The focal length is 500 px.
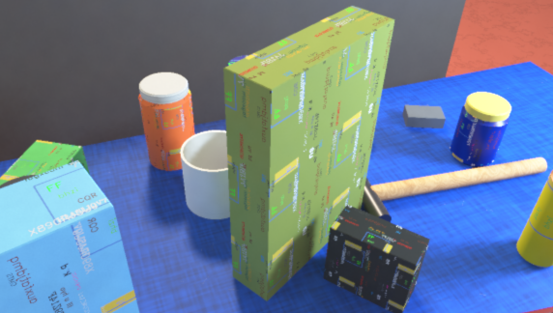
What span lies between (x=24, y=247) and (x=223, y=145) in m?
0.466

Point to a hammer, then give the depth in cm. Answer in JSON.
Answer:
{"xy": [444, 183], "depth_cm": 73.9}

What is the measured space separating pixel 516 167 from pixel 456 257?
0.698ft

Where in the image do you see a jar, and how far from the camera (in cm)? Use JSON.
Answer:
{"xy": [480, 128], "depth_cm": 75.6}

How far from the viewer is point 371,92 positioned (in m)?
0.573

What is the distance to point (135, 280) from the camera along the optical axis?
0.614m

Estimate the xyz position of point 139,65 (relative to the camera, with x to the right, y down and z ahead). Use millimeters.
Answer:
(-282, -189, 1056)

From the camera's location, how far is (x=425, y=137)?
2.837ft

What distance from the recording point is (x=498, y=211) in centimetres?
72.3

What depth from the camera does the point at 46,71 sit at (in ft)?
3.258

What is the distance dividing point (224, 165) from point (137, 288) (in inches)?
8.79

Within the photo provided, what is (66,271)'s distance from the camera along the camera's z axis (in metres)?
0.295

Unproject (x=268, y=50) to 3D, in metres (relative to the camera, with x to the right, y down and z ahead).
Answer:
(-0.007, -0.099, 0.471)

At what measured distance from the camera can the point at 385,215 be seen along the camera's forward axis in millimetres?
677

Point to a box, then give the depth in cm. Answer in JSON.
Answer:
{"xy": [374, 258], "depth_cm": 55.1}

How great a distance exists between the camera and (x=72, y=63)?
100.2 centimetres
